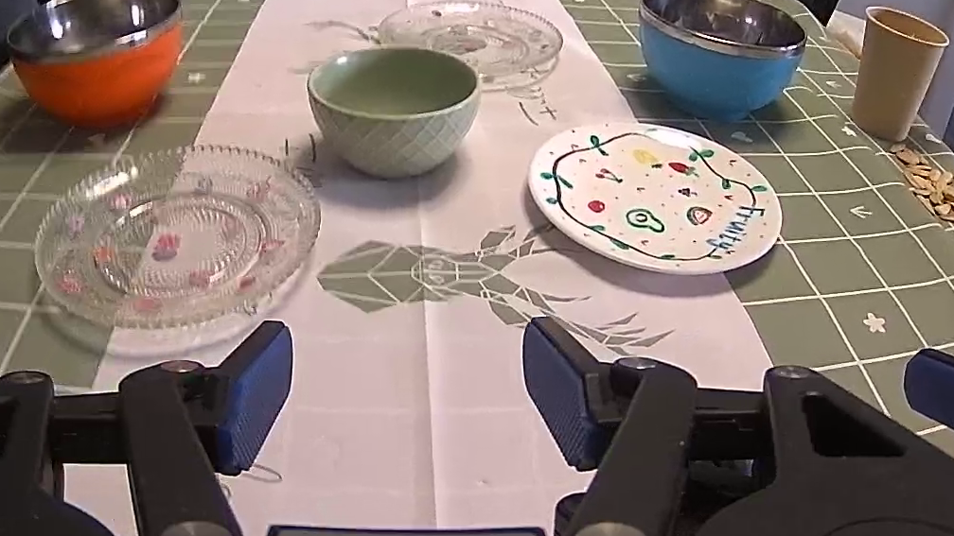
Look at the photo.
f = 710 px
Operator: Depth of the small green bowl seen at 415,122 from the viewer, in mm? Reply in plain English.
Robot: Depth: 356 mm.
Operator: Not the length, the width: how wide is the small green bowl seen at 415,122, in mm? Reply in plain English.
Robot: Looks like 85 mm.
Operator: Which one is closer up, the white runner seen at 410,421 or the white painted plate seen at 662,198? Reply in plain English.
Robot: The white runner, by the look of it.
